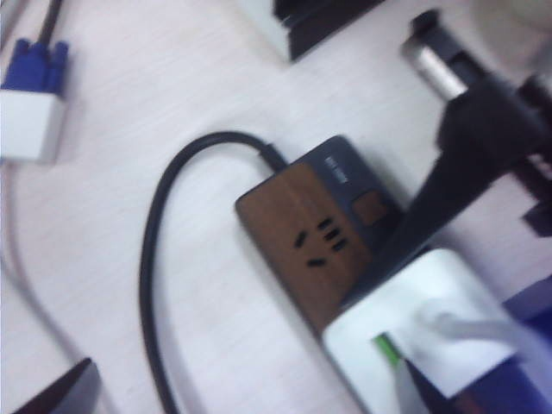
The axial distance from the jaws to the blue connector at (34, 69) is 0.177 m.
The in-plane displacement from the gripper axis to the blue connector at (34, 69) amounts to 0.140 m to the left and 0.038 m up.
